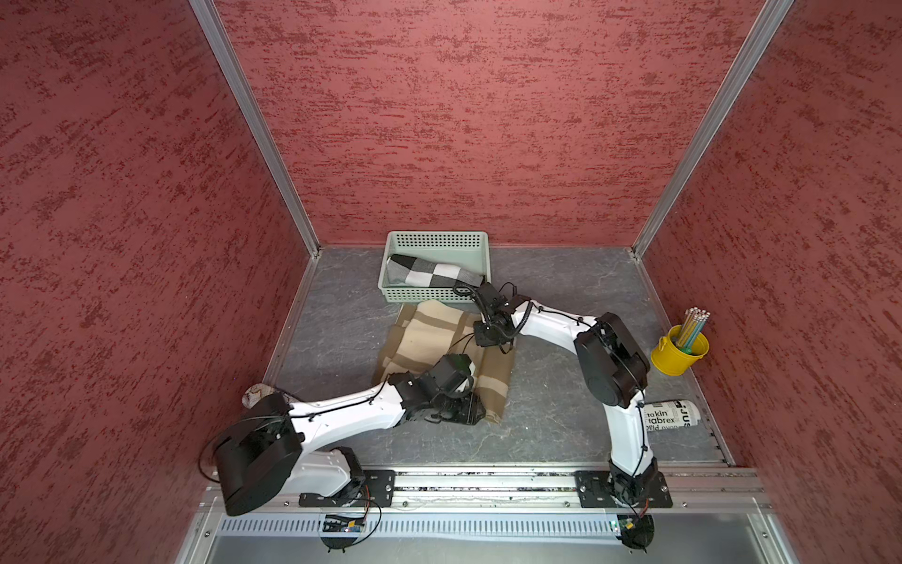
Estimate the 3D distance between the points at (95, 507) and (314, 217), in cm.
86.4
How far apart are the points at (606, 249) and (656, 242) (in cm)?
16.0
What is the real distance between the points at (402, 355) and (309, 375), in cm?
25.7
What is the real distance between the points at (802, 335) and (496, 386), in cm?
64.1
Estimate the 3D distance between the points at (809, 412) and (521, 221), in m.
0.837
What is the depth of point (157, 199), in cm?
62.5
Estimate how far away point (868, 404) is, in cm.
56.2
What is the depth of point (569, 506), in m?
0.739
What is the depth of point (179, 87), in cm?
67.6
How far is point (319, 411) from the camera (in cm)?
47.9
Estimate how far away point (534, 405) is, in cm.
88.1
